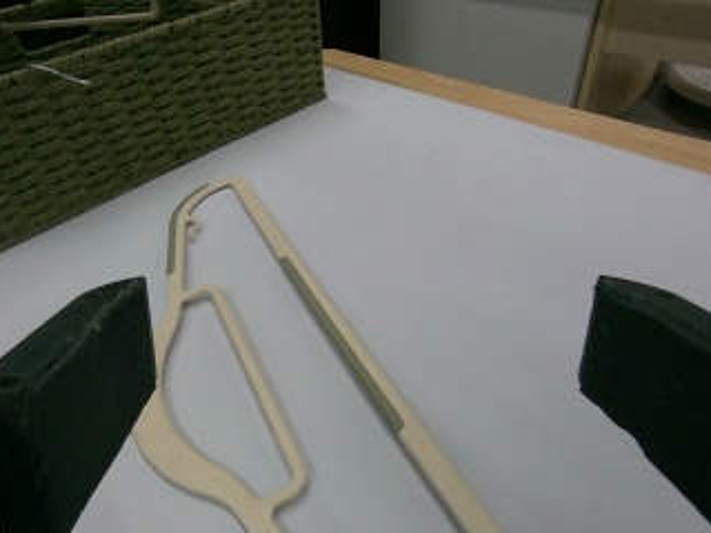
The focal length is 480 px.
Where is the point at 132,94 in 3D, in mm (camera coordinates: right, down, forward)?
(-185, -143, 387)

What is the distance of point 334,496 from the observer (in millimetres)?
215

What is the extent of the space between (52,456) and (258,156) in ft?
1.363

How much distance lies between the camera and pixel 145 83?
39.1 cm

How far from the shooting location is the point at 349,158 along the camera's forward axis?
43.8 centimetres

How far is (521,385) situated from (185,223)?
0.874 feet

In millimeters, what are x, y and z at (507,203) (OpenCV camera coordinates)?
(114, -48, 372)

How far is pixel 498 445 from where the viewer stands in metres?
0.229

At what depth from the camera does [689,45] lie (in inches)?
48.25

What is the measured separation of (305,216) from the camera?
0.376m

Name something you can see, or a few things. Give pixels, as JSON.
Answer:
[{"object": "hanger", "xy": [334, 327]}]

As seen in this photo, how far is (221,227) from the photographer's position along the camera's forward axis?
0.371 metres

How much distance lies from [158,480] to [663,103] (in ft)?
6.675

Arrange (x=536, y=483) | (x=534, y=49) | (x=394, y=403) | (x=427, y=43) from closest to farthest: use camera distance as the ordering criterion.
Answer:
(x=536, y=483) → (x=394, y=403) → (x=534, y=49) → (x=427, y=43)

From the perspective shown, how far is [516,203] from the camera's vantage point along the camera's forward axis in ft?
1.217

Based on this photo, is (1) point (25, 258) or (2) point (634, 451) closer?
(2) point (634, 451)

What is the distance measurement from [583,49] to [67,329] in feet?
5.130

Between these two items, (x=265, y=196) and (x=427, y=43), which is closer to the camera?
(x=265, y=196)
